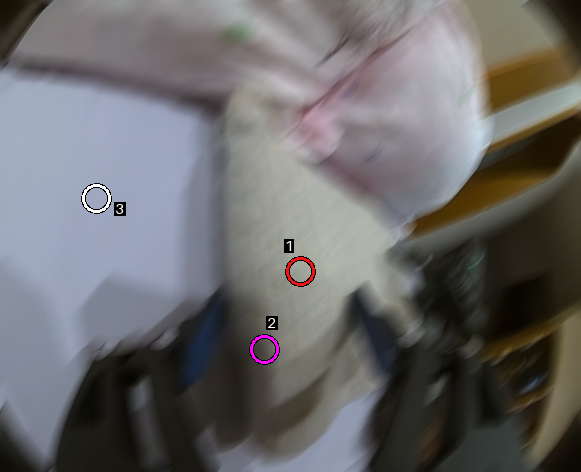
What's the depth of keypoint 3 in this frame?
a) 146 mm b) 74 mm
b) 74 mm

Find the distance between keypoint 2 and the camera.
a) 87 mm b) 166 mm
a) 87 mm

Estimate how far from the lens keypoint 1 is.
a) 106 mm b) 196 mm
a) 106 mm

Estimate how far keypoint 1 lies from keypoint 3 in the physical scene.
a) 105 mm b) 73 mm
a) 105 mm

